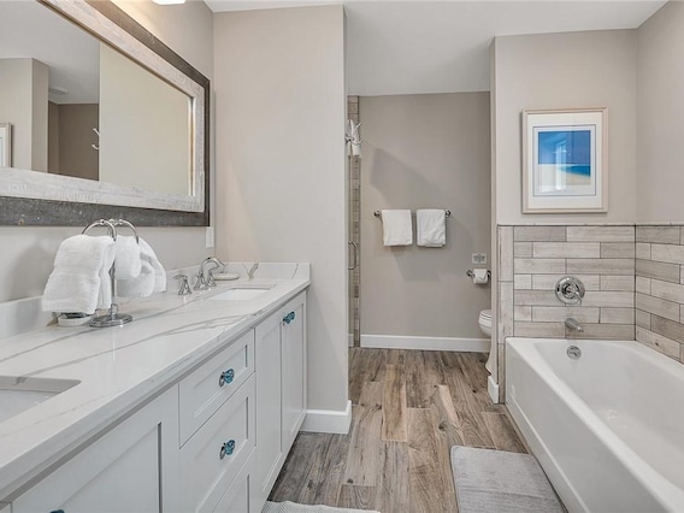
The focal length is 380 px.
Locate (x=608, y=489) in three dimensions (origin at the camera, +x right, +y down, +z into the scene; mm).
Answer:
(855, 747, 1170)

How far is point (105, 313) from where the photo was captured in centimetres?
130

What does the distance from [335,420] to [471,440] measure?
30.5 inches

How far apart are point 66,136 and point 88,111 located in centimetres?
15

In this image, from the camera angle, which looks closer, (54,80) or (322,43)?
(54,80)

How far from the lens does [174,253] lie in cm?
190

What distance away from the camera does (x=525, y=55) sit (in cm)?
243

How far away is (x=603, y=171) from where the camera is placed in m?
2.34

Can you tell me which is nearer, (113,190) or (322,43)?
(113,190)

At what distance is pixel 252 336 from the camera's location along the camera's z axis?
1360mm

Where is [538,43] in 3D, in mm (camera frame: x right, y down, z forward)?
(1290, -1391, 2410)

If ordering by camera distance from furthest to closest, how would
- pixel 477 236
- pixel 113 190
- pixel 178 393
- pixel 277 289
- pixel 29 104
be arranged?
pixel 477 236, pixel 277 289, pixel 113 190, pixel 29 104, pixel 178 393

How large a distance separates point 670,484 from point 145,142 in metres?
2.19

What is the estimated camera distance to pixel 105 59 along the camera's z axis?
1.47 m

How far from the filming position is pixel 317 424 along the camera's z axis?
2212 millimetres

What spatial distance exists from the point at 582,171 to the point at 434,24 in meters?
1.33

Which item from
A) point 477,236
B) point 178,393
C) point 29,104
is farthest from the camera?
point 477,236

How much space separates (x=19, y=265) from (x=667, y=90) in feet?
10.0

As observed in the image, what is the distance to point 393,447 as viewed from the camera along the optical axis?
79.9 inches

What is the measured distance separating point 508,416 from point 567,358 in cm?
52

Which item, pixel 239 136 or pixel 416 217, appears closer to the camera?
pixel 239 136

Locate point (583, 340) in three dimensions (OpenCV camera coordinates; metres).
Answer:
(1.56, 0.54, 2.36)

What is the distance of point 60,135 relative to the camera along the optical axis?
127 centimetres
